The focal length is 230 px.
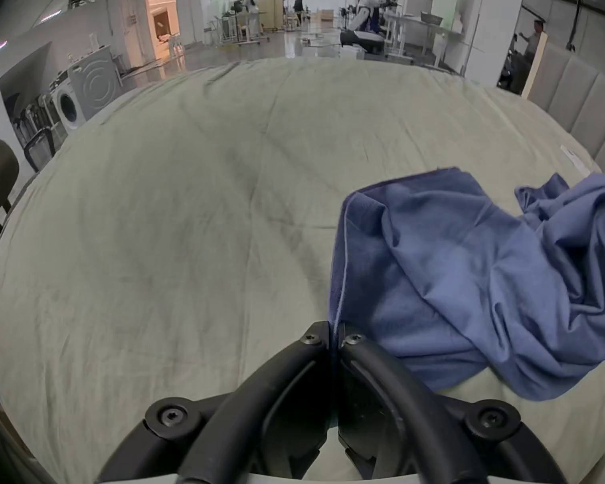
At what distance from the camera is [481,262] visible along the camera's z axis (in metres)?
0.156

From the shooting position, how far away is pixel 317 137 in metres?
0.292

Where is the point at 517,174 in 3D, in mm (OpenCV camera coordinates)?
(353, -107, 247)

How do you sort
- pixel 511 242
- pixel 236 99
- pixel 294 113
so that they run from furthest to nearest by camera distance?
pixel 236 99
pixel 294 113
pixel 511 242

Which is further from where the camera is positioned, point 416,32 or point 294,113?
point 416,32

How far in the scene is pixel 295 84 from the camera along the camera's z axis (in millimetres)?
433

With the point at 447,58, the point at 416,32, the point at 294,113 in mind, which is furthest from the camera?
the point at 416,32

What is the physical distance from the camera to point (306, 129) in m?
0.305

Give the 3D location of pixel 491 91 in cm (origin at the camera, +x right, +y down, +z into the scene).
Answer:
(70.5, -57.4, 52.2)

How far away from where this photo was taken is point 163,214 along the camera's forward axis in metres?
0.225

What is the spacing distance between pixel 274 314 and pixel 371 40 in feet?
13.035

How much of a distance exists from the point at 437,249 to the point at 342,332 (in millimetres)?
125

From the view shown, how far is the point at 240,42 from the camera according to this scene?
3586 mm

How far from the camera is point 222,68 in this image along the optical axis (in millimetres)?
606

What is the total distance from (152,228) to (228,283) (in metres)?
0.119

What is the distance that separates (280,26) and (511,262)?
727.4 centimetres

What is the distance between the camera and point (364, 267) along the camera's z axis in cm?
16.8

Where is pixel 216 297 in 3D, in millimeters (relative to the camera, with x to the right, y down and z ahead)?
(-69, 45, 173)

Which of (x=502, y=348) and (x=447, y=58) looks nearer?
(x=502, y=348)

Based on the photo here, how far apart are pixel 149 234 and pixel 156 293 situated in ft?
0.241

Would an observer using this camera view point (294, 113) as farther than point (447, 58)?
No

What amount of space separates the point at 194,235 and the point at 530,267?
31.7cm

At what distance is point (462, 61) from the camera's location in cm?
199.1
